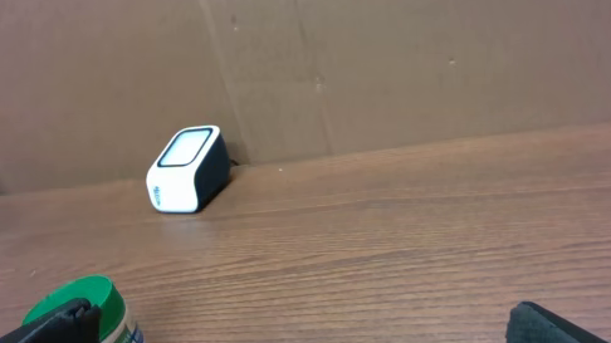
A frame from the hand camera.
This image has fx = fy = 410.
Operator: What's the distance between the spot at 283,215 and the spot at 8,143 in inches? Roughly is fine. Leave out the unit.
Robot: 28
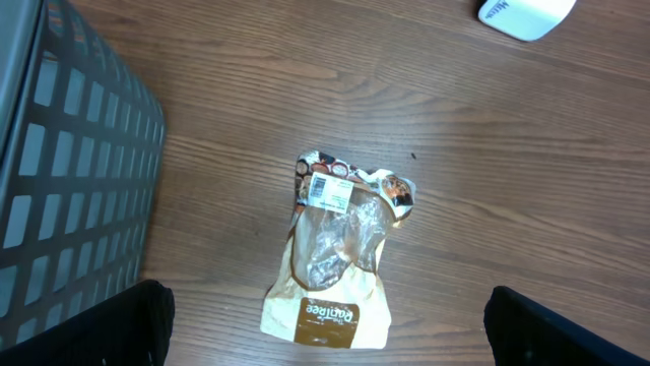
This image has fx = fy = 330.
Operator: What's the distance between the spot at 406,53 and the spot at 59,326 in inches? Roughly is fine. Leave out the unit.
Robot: 17
